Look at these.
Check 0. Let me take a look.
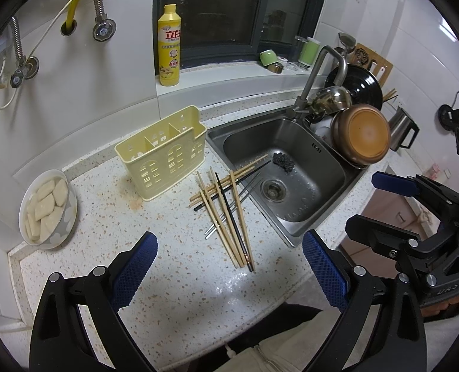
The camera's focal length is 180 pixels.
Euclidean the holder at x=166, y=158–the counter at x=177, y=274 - 0.230m
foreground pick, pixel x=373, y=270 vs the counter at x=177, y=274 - The counter at x=177, y=274
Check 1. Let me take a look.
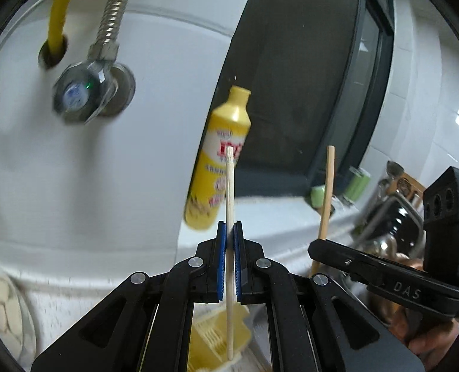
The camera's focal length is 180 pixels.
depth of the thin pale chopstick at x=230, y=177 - 0.126m
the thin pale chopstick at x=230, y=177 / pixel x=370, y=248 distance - 0.625m
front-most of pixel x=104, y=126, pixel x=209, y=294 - Pixel x=209, y=294
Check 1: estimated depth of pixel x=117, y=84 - 0.121m
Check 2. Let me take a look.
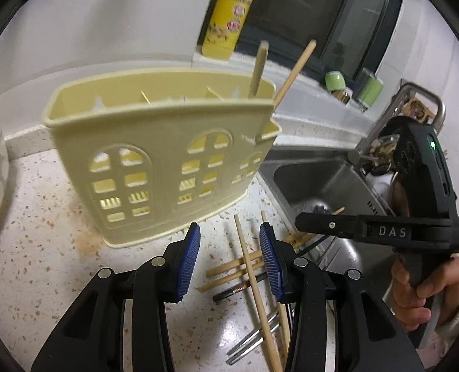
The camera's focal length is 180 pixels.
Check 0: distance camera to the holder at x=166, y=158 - 0.341m
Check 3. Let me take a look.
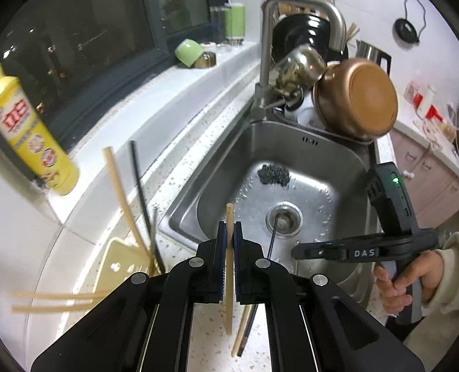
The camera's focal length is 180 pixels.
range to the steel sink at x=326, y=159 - 0.481m
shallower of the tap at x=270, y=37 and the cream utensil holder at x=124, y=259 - The cream utensil holder
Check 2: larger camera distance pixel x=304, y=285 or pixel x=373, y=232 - Pixel x=373, y=232
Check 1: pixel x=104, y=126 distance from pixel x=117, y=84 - 0.041m
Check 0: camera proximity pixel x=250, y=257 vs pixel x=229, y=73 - Pixel x=250, y=257
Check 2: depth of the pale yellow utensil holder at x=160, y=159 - 0.105m
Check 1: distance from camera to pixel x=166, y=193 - 0.212m
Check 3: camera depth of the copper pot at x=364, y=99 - 0.294m
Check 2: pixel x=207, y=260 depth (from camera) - 0.178m
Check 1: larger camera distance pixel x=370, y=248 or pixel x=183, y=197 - Pixel x=370, y=248
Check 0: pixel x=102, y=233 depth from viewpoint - 0.333m
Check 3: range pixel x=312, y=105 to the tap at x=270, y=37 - 0.228m
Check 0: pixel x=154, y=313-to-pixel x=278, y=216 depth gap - 0.372m
